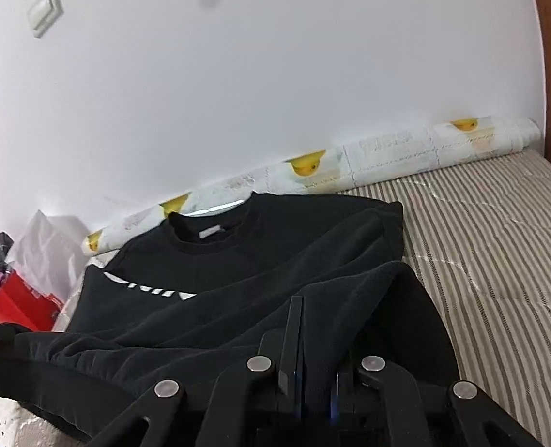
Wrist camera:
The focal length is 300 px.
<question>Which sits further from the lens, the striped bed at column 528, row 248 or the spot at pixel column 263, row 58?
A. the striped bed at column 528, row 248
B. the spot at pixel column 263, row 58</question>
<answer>B</answer>
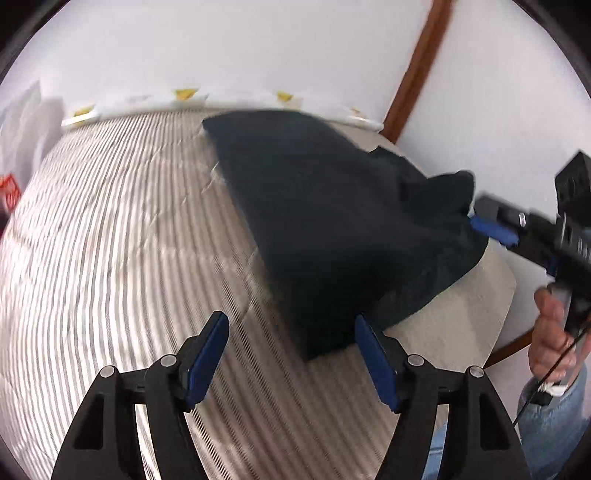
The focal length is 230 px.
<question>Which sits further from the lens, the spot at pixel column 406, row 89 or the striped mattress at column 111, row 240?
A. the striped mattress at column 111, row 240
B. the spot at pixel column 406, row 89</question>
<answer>B</answer>
